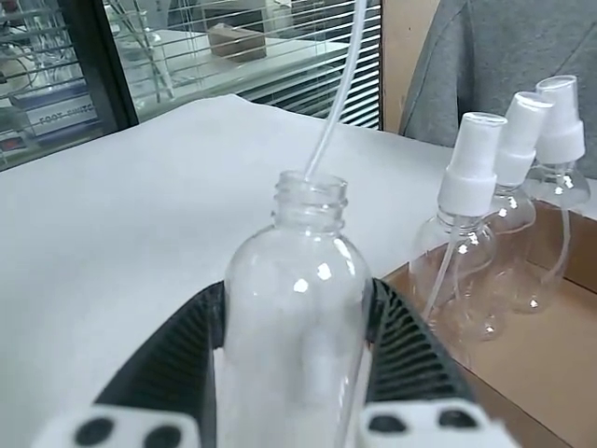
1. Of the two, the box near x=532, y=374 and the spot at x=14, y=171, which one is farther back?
The spot at x=14, y=171 is deeper.
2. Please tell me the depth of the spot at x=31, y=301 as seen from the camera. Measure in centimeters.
Maybe 32.7 centimeters.
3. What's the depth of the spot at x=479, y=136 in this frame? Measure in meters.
Roughly 0.172 meters.
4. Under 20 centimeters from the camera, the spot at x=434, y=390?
Yes
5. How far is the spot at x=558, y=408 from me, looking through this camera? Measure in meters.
0.226 meters or so.
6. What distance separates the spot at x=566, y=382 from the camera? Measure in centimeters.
Estimated at 23.8 centimeters.
